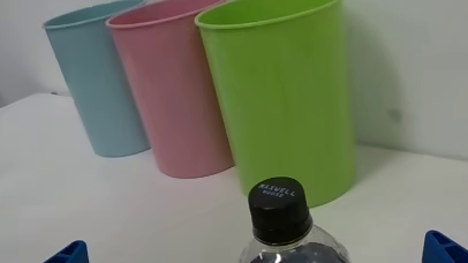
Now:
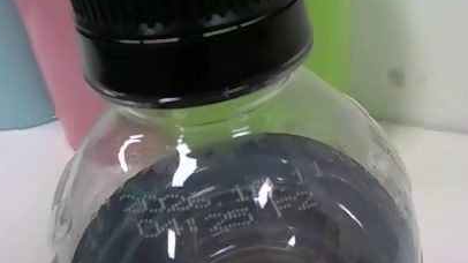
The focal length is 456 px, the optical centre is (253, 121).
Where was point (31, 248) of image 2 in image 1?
[138, 236]
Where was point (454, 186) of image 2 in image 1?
[427, 195]
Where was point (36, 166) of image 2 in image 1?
[136, 183]
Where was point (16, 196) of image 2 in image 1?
[125, 203]
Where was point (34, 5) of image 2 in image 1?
[137, 75]
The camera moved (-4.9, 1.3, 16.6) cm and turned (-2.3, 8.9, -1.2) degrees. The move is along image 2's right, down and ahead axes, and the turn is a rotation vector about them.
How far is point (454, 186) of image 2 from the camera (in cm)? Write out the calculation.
Match in image 1: (427, 195)
Lens distortion: small
Without the rotation = (427, 195) rotated by (2.3, -8.9, 1.2) degrees = (348, 176)
Disparity in x = 348 − 454 = -106 px
Pixels from centre = 348 − 253 = 95 px
Depth = (focal length × move right − pixels from centre × move ahead) / disparity = (456 × (-4.9) − 95 × 16.6) / (-106) = (-2234.4 − 1577) / (-106) = -3811.4 / (-106) = 36.0 cm
